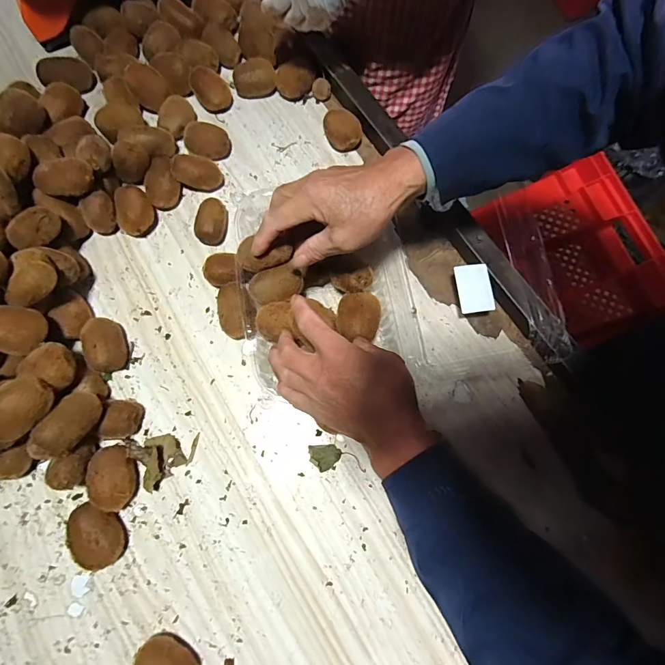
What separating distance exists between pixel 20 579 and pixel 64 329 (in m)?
0.28

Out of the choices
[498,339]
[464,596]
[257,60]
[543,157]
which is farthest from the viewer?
[257,60]

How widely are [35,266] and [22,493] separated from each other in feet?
0.85

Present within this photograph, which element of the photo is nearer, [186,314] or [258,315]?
[258,315]

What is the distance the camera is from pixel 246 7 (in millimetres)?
570

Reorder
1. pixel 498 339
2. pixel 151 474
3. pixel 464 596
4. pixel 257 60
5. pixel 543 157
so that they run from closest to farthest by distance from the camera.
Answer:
pixel 464 596
pixel 543 157
pixel 151 474
pixel 498 339
pixel 257 60

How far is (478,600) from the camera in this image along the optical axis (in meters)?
0.24

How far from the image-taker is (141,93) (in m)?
0.54

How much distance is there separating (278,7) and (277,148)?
0.16 metres

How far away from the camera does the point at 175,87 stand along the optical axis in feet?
1.84

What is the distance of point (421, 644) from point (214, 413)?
0.34 meters

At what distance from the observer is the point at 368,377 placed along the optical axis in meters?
0.31

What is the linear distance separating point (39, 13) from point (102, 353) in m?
0.53

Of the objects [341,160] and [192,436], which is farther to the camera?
[341,160]

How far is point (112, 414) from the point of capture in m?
0.42

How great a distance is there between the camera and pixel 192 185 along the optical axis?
51.9 cm

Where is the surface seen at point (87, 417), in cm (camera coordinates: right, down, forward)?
(-25.2, 8.8, 39.3)

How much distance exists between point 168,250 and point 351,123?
1.014ft

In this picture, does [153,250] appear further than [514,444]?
Yes

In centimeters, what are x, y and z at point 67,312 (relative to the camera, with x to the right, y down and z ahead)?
(-31.4, -2.4, 45.2)

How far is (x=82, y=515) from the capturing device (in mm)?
403

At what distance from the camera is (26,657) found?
0.40m

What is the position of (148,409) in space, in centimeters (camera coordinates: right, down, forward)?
(-22.0, 9.2, 45.7)
